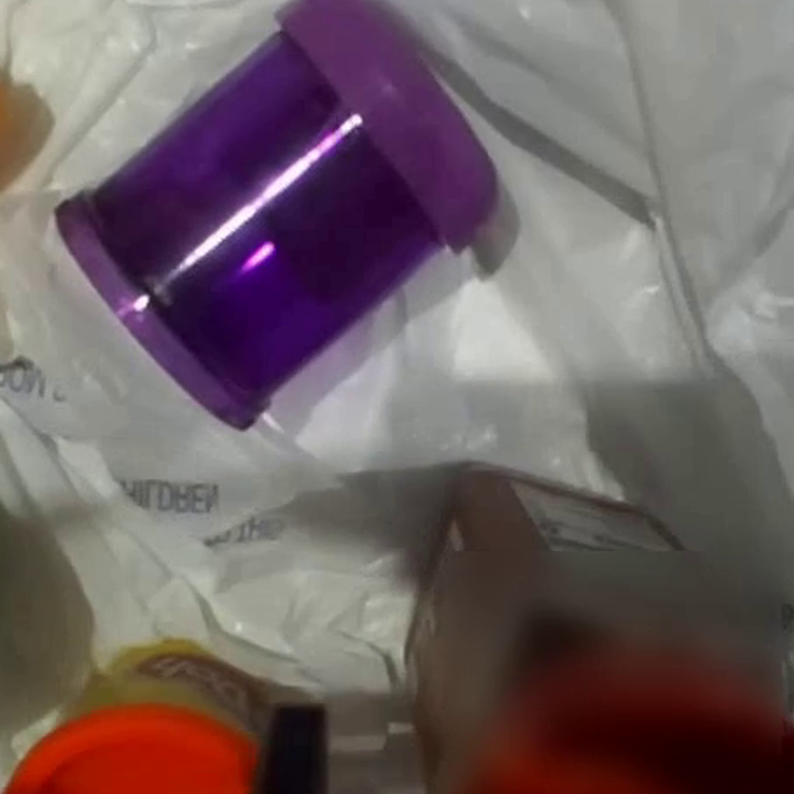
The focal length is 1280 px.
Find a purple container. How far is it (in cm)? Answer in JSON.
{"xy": [310, 181], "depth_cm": 19.1}
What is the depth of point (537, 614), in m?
0.167
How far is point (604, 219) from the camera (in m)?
0.221
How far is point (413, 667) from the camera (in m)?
0.233
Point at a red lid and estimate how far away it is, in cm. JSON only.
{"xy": [651, 793], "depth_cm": 15.0}
